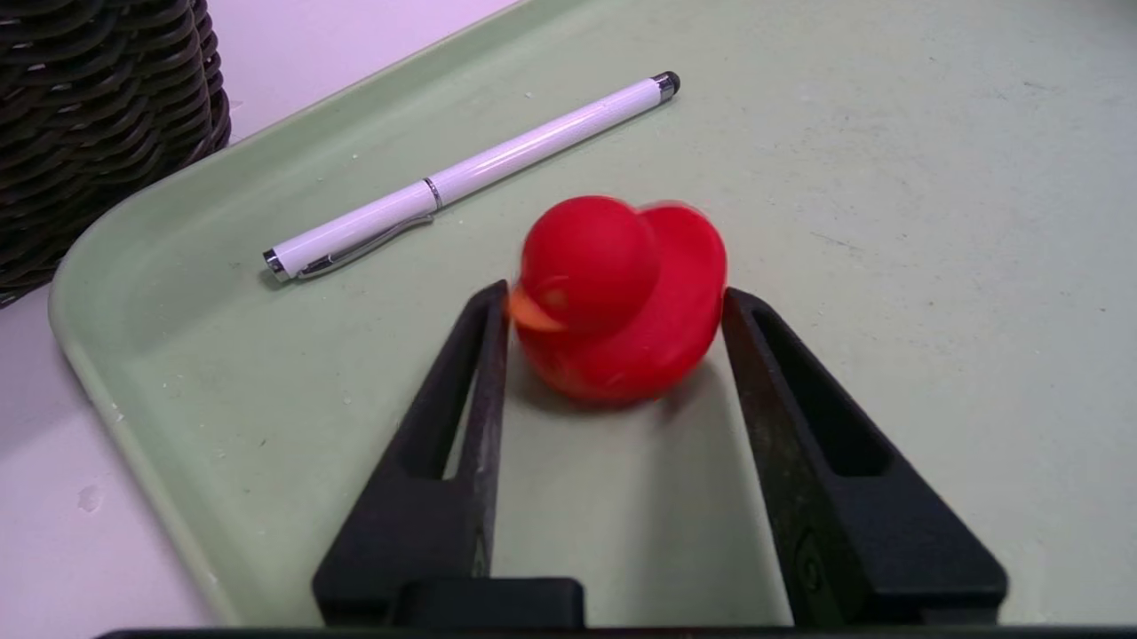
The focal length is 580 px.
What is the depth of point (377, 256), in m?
0.166
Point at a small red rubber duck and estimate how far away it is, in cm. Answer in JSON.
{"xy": [622, 282], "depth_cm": 11.8}
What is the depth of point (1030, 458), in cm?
13.5
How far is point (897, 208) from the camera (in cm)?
16.7
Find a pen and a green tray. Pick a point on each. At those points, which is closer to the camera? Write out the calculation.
Pen: pixel (322, 249), depth ≈ 15.9 cm
Green tray: pixel (830, 130), depth ≈ 18.1 cm
Comparison: 15.9 < 18.1
Answer: pen
